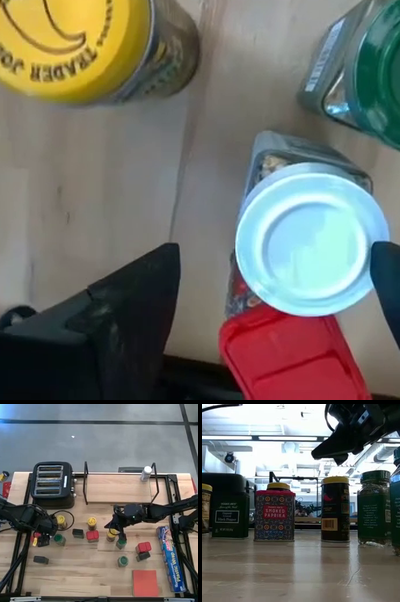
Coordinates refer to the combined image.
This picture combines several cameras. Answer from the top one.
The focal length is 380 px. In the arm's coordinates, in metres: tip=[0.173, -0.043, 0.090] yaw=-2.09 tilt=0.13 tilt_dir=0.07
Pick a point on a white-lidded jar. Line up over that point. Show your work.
White-lidded jar: at (311, 240)
Where the gripper would land: (272, 260)
Gap right in the picture ≈ 0.009 m
Gap up in the picture ≈ 0.010 m
Picture right, in the arm's axes = (cos(yaw), sin(yaw)) = (cos(-2.09), sin(-2.09)) = (-0.496, -0.868)
Picture up, in the arm's axes = (-sin(yaw), cos(yaw)) = (0.868, -0.496)
Move = gap right * picture right + gap up * picture up = 0.009 * (-0.496, -0.868) + 0.010 * (0.868, -0.496) = (0.004, -0.013) m
Target = tip + move = (0.173, -0.043) + (0.004, -0.013) = (0.177, -0.056) m
Distance to move = sqrt(0.004^2 + (-0.013)^2) = 0.014 m
Lined up before the move (within 0.02 m)? 0.014 < 0.02, so yes
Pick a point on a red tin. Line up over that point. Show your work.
Red tin: at (294, 353)
Where the gripper would land: (272, 260)
Gap right in the picture ≈ 0.008 m
Gap up in the picture ≈ -0.040 m
Picture right, in the arm's axes = (cos(yaw), sin(yaw)) = (cos(-2.09), sin(-2.09)) = (-0.496, -0.868)
Picture up, in the arm's axes = (-sin(yaw), cos(yaw)) = (0.868, -0.496)
Move = gap right * picture right + gap up * picture up = 0.008 * (-0.496, -0.868) + (-0.040) * (0.868, -0.496) = (-0.039, 0.013) m
Target = tip + move = (0.173, -0.043) + (-0.039, 0.013) = (0.134, -0.030) m
Distance to move = sqrt((-0.039)^2 + 0.013^2) = 0.041 m
Lined up before the move (within 0.02 m)? 0.041 >= 0.02, so no
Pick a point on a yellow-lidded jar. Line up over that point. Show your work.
Yellow-lidded jar: at (55, 35)
Where the gripper would land: (272, 260)
Gap right in the picture ≈ -0.052 m
Gap up in the picture ≈ 0.060 m
Picture right, in the arm's axes = (cos(yaw), sin(yaw)) = (cos(-2.09), sin(-2.09)) = (-0.496, -0.868)
Picture up, in the arm's axes = (-sin(yaw), cos(yaw)) = (0.868, -0.496)
Move = gap right * picture right + gap up * picture up = -0.052 * (-0.496, -0.868) + 0.060 * (0.868, -0.496) = (0.078, 0.015) m
Target = tip + move = (0.173, -0.043) + (0.078, 0.015) = (0.251, -0.028) m
Distance to move = sqrt(0.078^2 + 0.015^2) = 0.079 m
Lined up before the move (within 0.02 m)? 0.079 >= 0.02, so no
